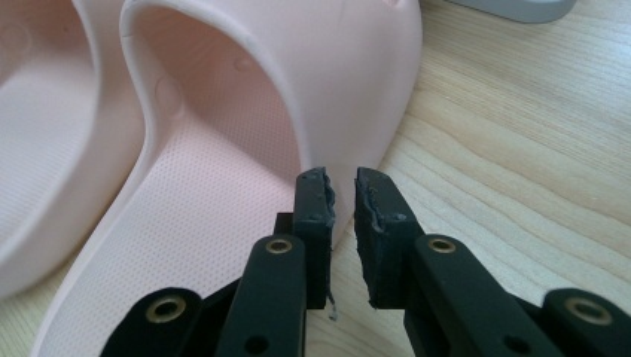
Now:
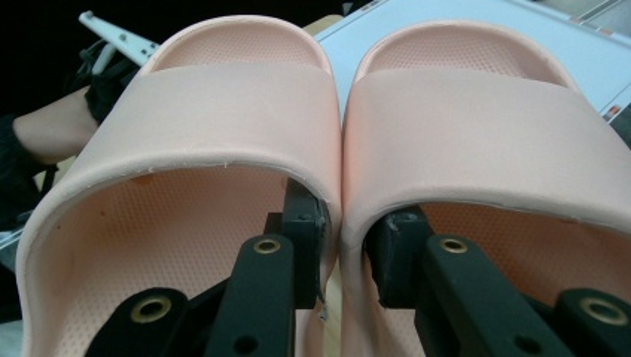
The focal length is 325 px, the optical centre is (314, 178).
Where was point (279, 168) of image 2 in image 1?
moved
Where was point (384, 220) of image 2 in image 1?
on the gripper
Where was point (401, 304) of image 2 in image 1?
on the gripper
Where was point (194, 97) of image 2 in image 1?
out of view
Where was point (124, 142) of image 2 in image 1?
out of view
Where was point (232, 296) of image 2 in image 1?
on the gripper
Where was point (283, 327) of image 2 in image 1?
on the gripper
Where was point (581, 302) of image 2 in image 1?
on the gripper
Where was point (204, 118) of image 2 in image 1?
out of view
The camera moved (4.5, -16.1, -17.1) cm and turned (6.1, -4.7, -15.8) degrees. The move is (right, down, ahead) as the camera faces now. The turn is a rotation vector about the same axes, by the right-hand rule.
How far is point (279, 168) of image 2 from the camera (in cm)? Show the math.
In image 1: it moved, so can't triangulate
Estimated depth ≈ 8.6 cm
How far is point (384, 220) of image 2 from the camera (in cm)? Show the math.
In image 1: it moves with the camera, so can't triangulate
Estimated depth ≈ 8.0 cm
